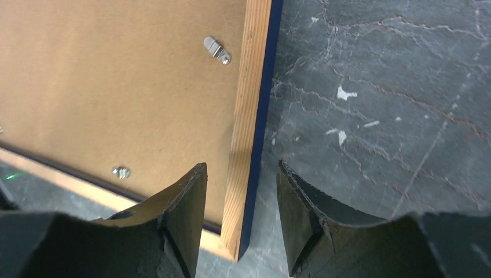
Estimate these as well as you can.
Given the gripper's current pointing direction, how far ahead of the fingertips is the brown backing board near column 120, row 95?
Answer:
Approximately 3.0 inches.
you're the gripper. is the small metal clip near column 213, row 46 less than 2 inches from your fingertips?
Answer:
No.
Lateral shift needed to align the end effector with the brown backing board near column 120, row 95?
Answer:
Left: 4.0 inches.
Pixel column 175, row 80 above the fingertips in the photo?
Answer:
Yes.
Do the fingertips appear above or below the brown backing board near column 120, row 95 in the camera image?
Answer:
Below.
